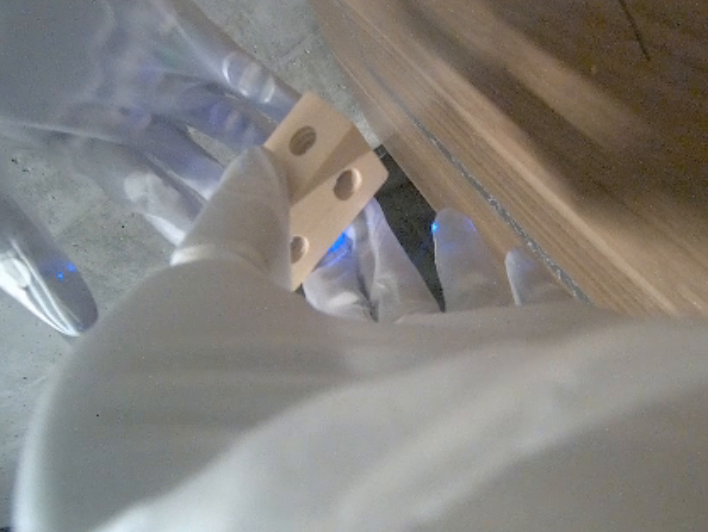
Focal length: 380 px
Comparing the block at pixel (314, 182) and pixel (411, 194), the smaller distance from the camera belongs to the block at pixel (314, 182).
